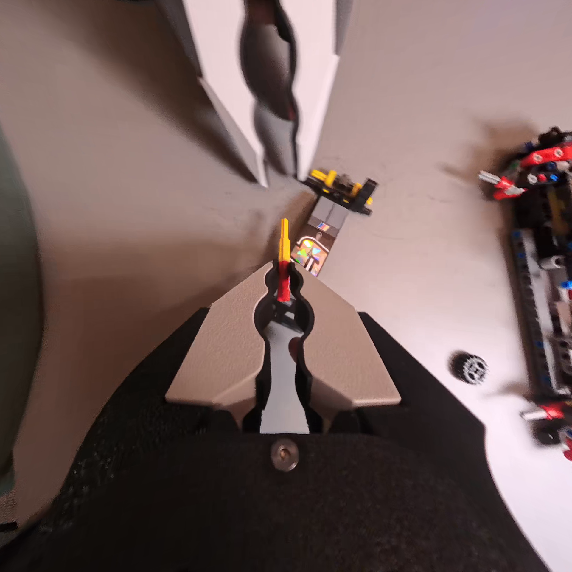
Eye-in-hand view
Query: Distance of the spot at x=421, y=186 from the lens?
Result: ~18.3 cm.
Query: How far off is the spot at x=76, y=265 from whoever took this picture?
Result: ~16.1 cm.
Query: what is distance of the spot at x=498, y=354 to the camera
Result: ~17.5 cm.
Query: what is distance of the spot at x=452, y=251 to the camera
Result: ~18.0 cm.
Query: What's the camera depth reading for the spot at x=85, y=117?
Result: ~17.0 cm.
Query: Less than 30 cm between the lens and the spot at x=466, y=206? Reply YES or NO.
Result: YES.
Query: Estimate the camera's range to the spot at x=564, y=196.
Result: ~16.4 cm.
